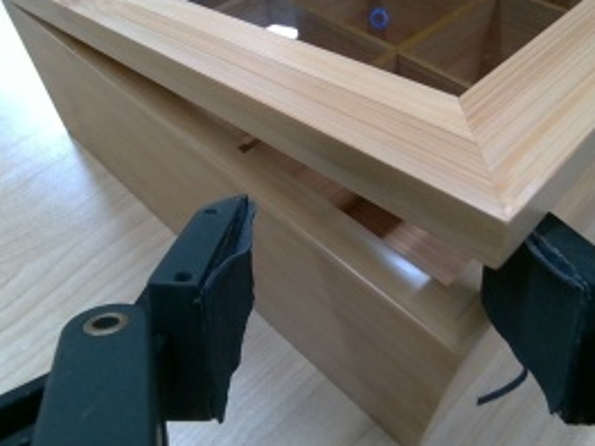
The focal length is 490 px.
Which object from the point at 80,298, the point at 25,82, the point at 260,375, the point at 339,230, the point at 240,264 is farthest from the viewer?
the point at 25,82

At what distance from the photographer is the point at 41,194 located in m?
0.23

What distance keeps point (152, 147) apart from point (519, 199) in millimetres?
135

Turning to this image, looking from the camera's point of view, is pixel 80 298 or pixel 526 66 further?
pixel 80 298

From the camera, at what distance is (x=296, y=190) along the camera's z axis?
0.12 meters

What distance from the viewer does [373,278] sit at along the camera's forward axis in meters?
0.11

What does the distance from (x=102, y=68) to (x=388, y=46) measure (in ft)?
0.33

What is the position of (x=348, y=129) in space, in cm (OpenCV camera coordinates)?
(0.9, -1.6, 8.5)

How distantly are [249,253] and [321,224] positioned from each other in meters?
0.03

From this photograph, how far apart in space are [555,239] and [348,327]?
0.06m

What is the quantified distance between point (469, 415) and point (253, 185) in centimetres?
11.0

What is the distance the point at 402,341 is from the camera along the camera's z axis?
114mm

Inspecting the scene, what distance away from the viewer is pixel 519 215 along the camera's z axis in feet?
0.23

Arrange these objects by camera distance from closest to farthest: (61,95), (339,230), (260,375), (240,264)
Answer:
(240,264) → (339,230) → (260,375) → (61,95)

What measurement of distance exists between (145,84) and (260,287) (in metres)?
0.08

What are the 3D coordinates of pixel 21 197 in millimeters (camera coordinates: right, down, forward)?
(-128, -12, 235)

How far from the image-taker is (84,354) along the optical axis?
0.206 feet

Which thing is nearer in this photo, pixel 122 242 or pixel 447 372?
pixel 447 372

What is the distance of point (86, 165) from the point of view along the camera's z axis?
24.6 centimetres

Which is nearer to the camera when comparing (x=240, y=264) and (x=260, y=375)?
(x=240, y=264)

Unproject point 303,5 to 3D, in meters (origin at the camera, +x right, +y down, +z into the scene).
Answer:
(0.003, -0.097, 0.215)

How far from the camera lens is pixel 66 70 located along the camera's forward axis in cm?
19.9

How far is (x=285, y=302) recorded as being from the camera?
0.515 ft
